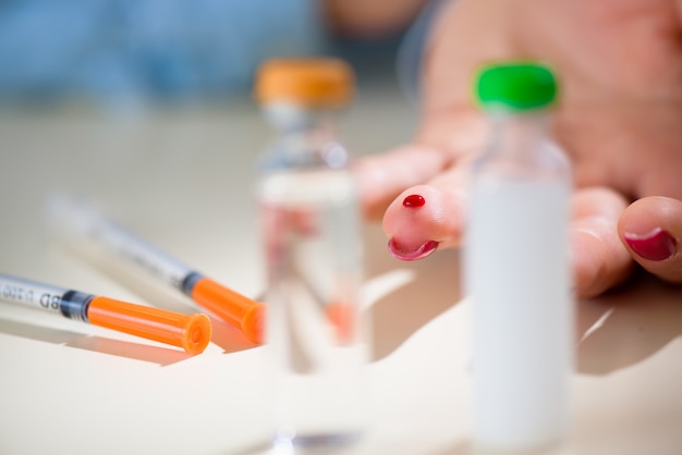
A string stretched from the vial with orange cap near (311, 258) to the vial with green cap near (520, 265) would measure 4 centimeters.
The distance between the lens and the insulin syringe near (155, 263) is 32 centimeters.
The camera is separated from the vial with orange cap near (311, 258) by 24 centimeters.
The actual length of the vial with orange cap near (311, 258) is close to 7 centimeters.
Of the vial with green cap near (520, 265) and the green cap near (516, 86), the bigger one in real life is the vial with green cap.
